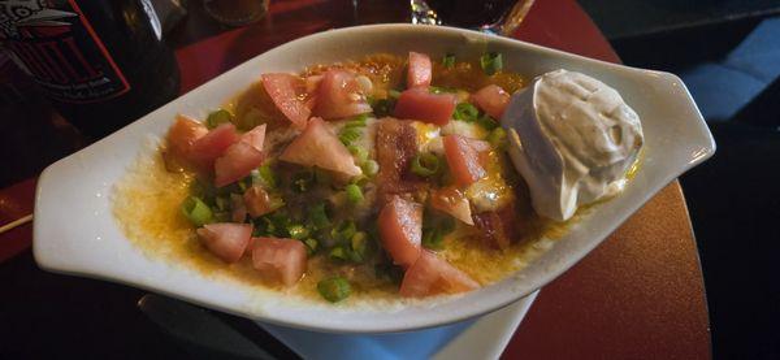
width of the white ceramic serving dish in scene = 12.1 centimetres
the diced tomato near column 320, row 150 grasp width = 1.6 centimetres
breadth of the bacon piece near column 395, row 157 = 1.7 centimetres
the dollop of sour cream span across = 5.4 centimetres
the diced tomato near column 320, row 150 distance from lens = 29.0 centimetres
